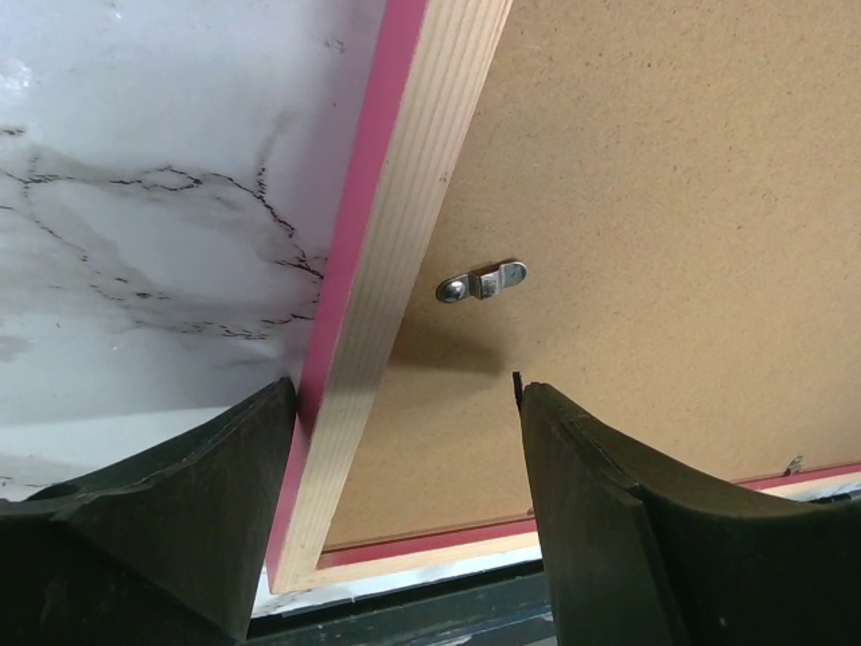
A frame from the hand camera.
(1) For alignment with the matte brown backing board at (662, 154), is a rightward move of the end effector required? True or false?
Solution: True.
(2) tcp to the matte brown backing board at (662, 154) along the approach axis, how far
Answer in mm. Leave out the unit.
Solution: 37
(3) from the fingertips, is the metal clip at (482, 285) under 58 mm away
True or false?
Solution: True.
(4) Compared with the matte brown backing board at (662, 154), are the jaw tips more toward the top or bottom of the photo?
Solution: Bottom.
